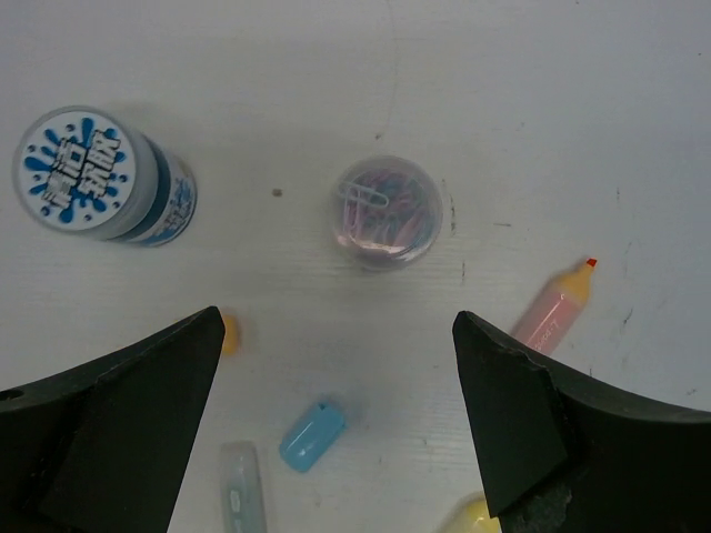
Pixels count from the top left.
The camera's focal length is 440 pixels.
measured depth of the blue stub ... 0.258 metres
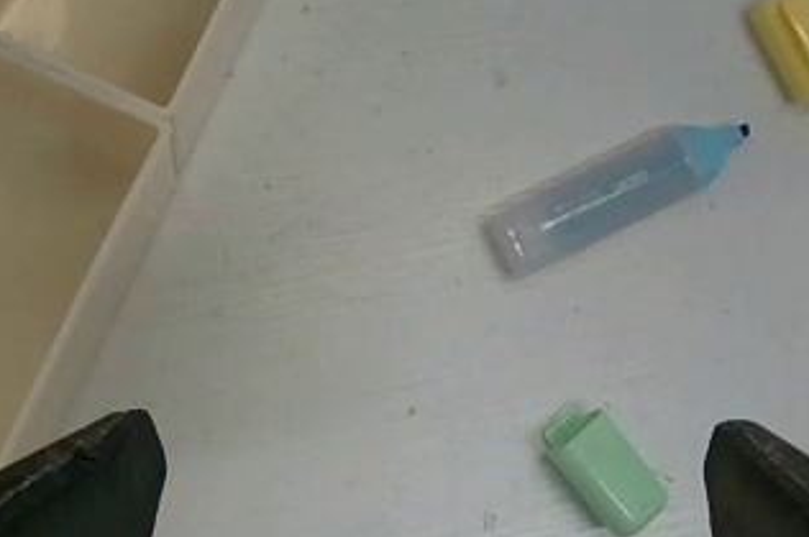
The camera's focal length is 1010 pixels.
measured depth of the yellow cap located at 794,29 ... 0.359 metres
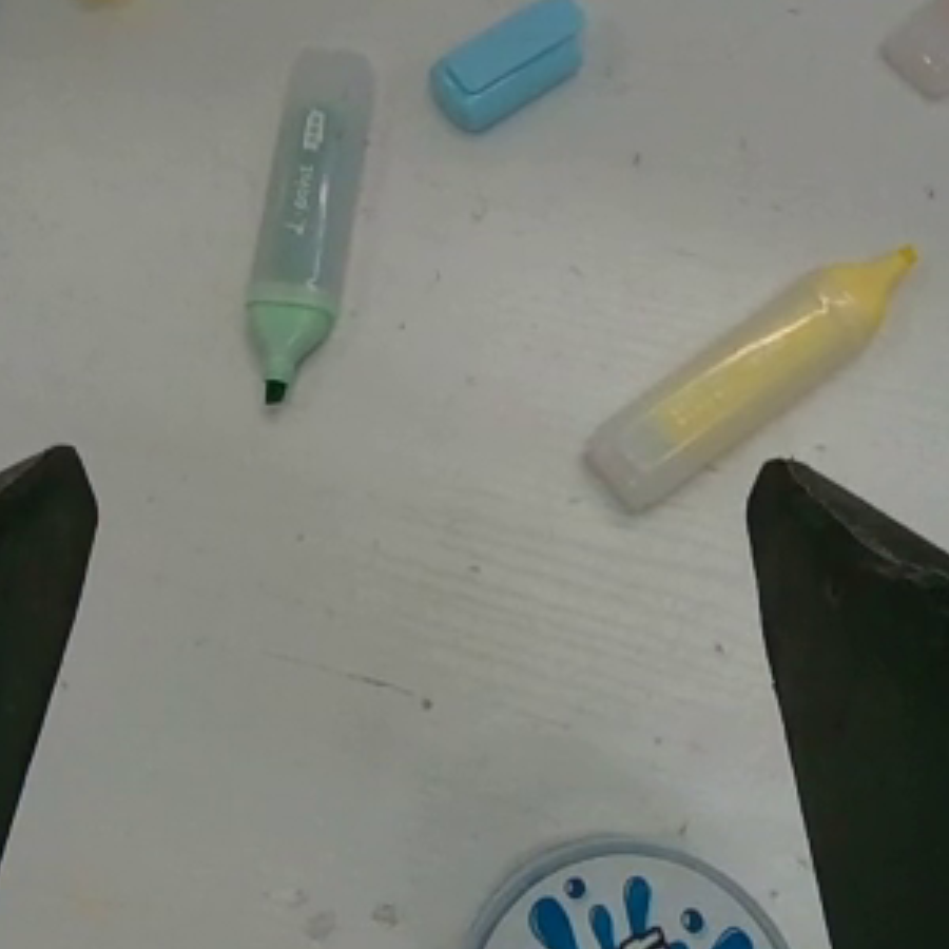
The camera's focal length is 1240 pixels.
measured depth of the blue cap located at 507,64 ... 0.343 metres
